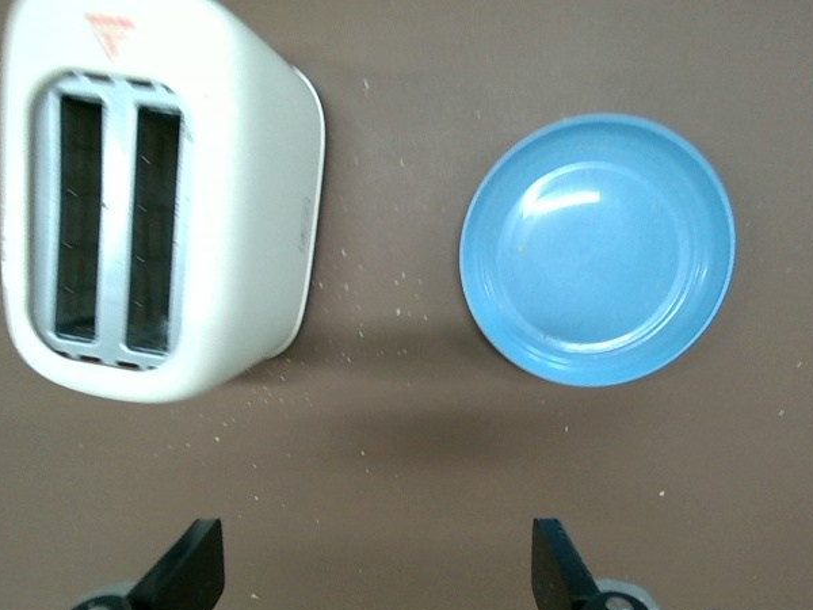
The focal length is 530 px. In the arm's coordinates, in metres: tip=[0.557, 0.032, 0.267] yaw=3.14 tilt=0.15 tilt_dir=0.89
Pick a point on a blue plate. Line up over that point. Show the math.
Blue plate: at (598, 248)
Going straight down, the gripper lands at: (432, 338)
Gap right in the picture ≈ 0.129 m
Gap up in the picture ≈ 0.071 m
Picture right, in the arm's axes = (cos(yaw), sin(yaw)) = (cos(3.14), sin(3.14)) = (-1.000, 0.002)
Picture up, in the arm's axes = (-sin(yaw), cos(yaw)) = (-0.002, -1.000)
Move = gap right × picture right + gap up × picture up = 0.129 × (-1.000, 0.002) + 0.071 × (-0.002, -1.000) = (-0.129, -0.071) m
Goal = tip + move = (0.557, 0.032) + (-0.129, -0.071) = (0.428, -0.039) m
Distance to move = √((-0.129)² + (-0.071)²) = 0.147 m
Lined up before the move (within 0.02 m)? 0.147 ≥ 0.02, so no
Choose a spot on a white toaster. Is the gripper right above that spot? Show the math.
White toaster: at (165, 202)
Going straight down, the gripper lands at: (432, 338)
Gap right in the picture ≈ -0.144 m
Gap up in the picture ≈ 0.109 m
Picture right, in the arm's axes = (cos(yaw), sin(yaw)) = (cos(3.14), sin(3.14)) = (-1.000, 0.002)
Picture up, in the arm's axes = (-sin(yaw), cos(yaw)) = (-0.002, -1.000)
Move = gap right × picture right + gap up × picture up = -0.144 × (-1.000, 0.002) + 0.109 × (-0.002, -1.000) = (0.144, -0.109) m
Goal = tip + move = (0.557, 0.032) + (0.144, -0.109) = (0.701, -0.077) m
Distance to move = √(0.144² + (-0.109)²) = 0.181 m
Lined up (within 0.02 m)? 0.181 ≥ 0.02, so no
